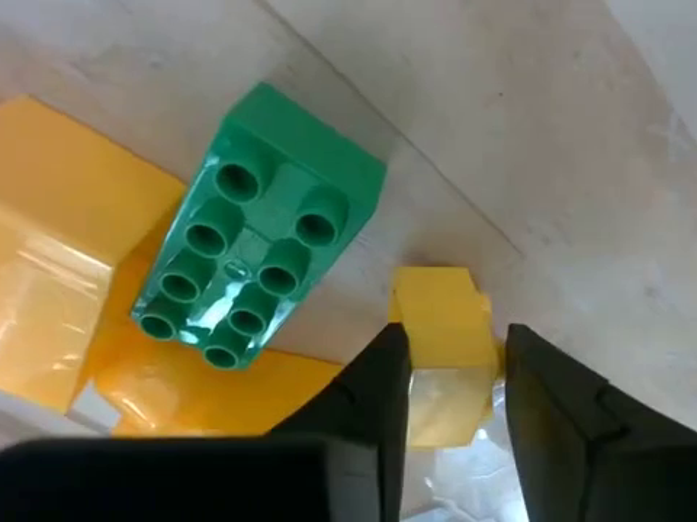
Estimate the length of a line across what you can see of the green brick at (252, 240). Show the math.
Physical size ≈ 3.1 cm
Edge pixels: (186, 194), (316, 284)
Size in the image = √((316 − 186)² + (284 − 194)²) = 158 px
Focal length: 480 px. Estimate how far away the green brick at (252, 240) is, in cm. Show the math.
Distance = focal length × physical size / size in the image = 480 × 3.1 / 158 = 9.4 cm
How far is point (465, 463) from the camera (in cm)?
17.8
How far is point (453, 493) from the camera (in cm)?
19.3
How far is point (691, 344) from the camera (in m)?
0.132
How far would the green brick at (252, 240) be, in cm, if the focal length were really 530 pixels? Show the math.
Distance = focal length × physical size / size in the image = 530 × 3.1 / 158 = 10.4 cm
